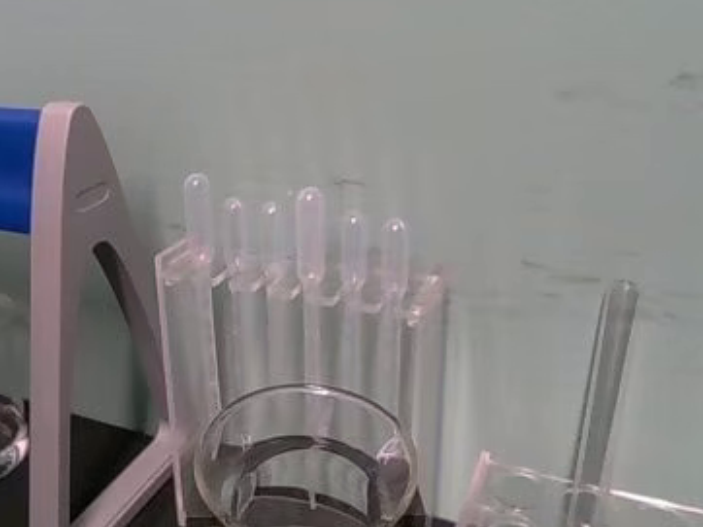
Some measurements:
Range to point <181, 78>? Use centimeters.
45.9 centimeters
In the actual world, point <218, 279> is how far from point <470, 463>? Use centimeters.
19.6 centimeters
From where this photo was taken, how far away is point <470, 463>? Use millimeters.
481 millimeters
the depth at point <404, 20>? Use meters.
0.398 meters
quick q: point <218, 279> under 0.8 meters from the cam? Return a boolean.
true
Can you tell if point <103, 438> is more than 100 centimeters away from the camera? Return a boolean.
false
